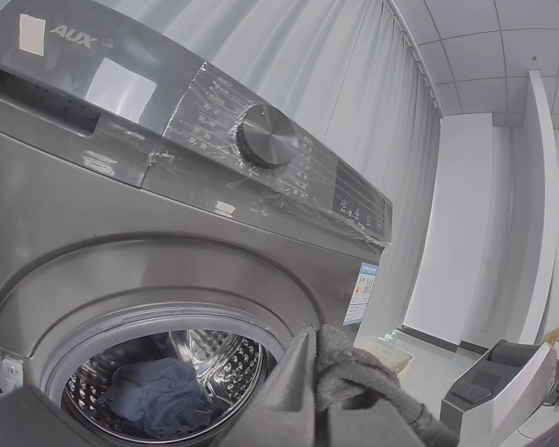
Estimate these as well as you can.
What depth would a depth sensor at the camera report for the point at <376, 108> in cm?
114.7 centimeters
How far is the point at <494, 167> from me, looking through this camera in cm?
166.8 centimeters
closer to camera: the point at <310, 143> or the point at <259, 111>?
The point at <259, 111>
If you measured straight from the point at <494, 167> to the point at <310, 143> with a ruler, what would you get in cm?
293.7 centimeters
Camera distance of the point at <310, 87> in cm?
82.6 centimeters
Identify whichever of the point at <478, 159> and the point at <416, 34> lies farther from the camera.
The point at <478, 159>
Estimate the true distance between the point at <416, 34> and the point at <478, 159>. I need it in cm.
159.1 centimeters
